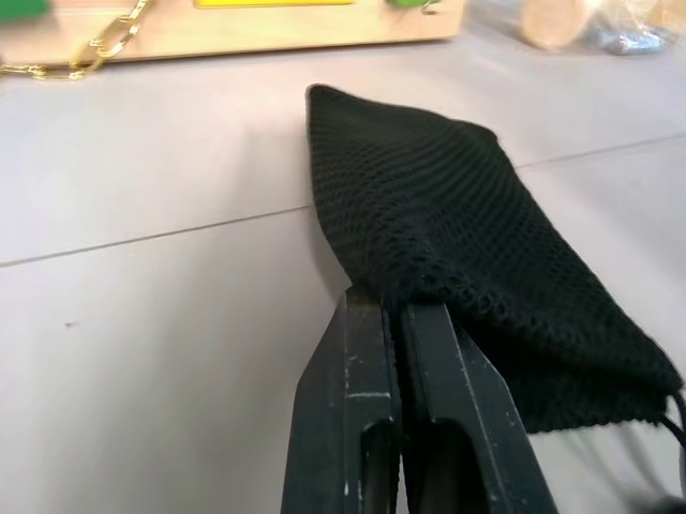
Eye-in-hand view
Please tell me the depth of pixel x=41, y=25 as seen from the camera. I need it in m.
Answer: about 0.194 m
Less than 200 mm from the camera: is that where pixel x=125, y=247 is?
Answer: yep
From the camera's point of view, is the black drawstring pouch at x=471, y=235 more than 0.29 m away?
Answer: nope
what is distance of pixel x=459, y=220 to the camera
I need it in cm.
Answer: about 13.2 cm
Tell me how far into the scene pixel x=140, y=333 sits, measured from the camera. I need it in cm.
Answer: about 11.8 cm
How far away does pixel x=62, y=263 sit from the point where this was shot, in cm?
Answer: about 13.4 cm
